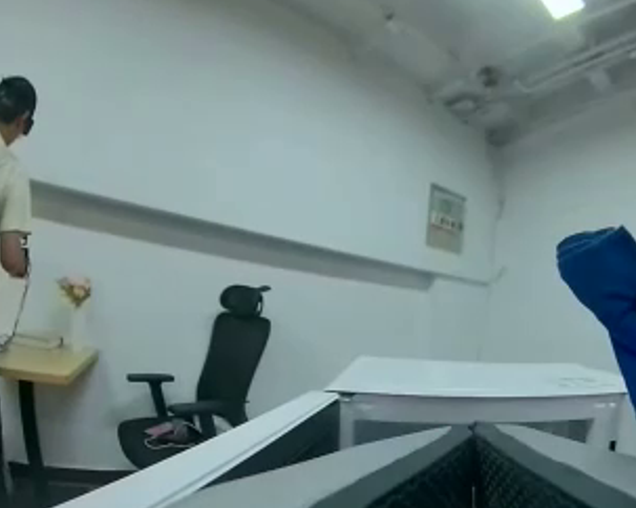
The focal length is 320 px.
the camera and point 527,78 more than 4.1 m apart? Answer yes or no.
No.
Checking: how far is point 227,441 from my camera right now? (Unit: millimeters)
179 mm.
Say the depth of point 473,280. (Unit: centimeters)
262.3 cm.
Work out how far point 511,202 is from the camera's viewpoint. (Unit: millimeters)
2641 mm.
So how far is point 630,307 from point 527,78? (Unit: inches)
111.0 in.
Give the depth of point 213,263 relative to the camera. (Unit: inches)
76.9 in.
